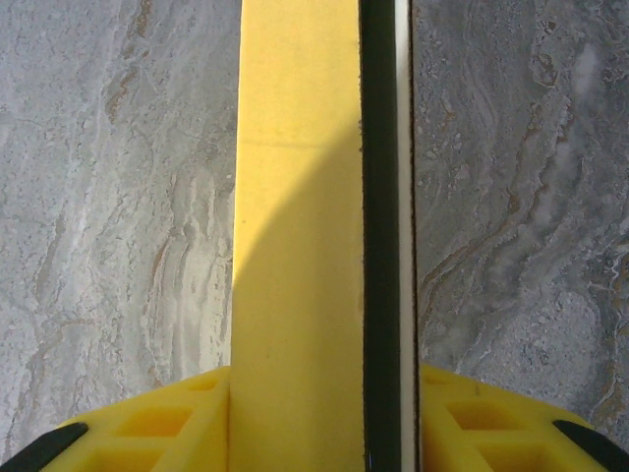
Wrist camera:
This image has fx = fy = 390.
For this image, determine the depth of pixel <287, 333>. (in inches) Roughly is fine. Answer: 3in
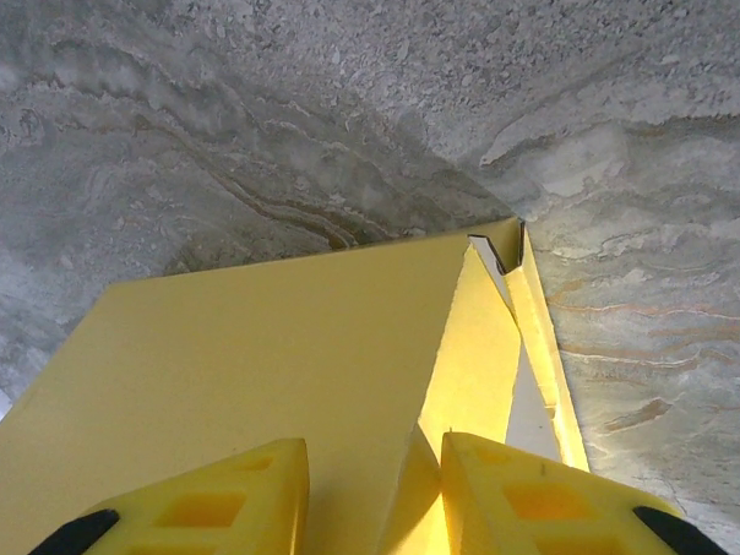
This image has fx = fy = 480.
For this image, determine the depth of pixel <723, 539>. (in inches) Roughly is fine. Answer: 7in
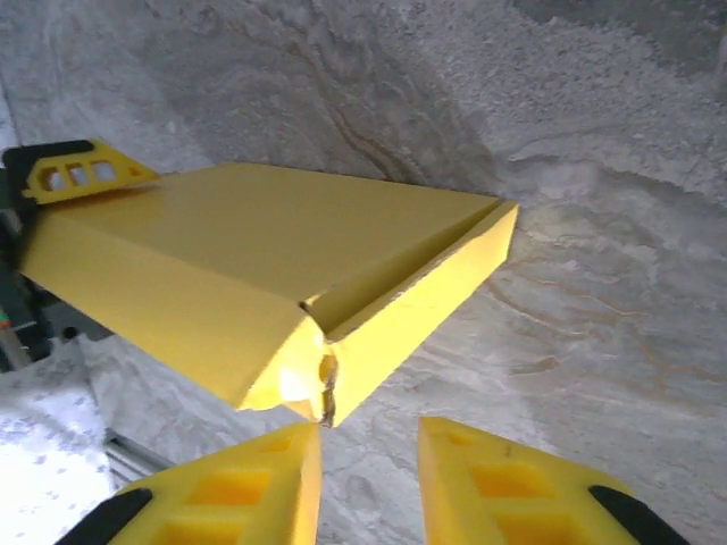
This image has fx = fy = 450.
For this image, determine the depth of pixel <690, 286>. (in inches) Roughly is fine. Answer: 7in
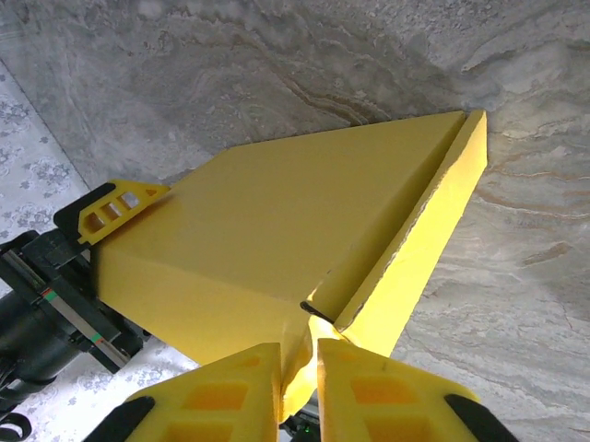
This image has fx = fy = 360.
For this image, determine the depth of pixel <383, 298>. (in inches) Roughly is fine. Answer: 4in
